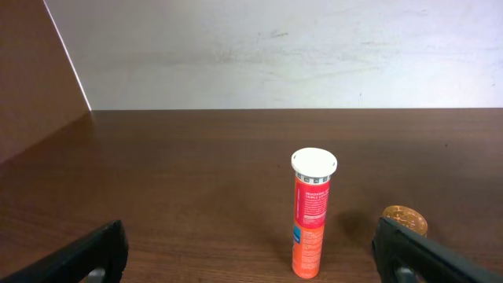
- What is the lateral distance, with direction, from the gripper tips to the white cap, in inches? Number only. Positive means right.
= 1.8
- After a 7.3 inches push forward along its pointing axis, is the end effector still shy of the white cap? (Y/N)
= N.
